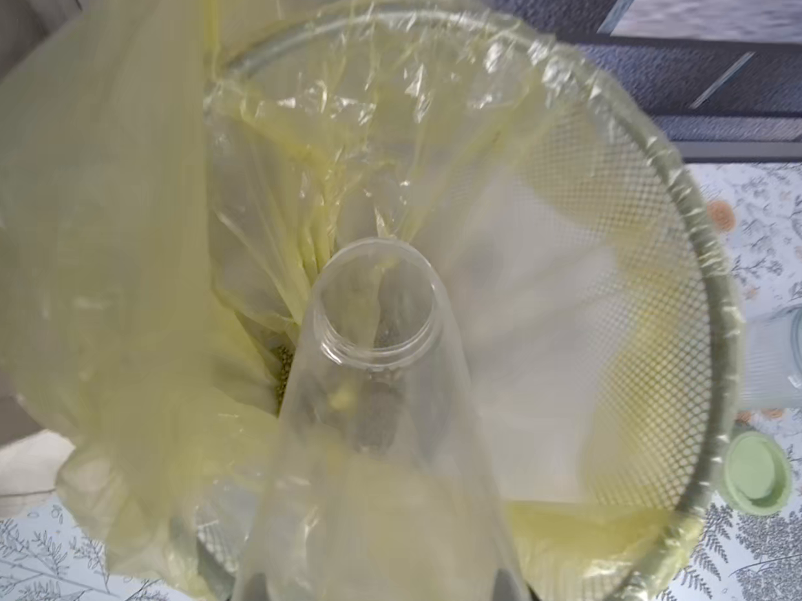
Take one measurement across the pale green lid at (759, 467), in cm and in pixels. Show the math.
Real span ≈ 7.9 cm
Opposite edges: (750, 514), (766, 434)
Span in pixels = √((766 - 750)² + (514 - 434)²) = 82 px
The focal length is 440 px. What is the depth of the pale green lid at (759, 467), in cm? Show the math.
Depth = focal length × real span / span in pixels = 440 × 7.9 / 82 = 42.4 cm
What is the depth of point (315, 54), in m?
0.17
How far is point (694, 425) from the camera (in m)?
0.18
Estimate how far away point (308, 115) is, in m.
0.19
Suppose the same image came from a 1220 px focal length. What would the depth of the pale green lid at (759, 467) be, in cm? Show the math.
Depth = focal length × real span / span in pixels = 1220 × 7.9 / 82 = 117.5 cm
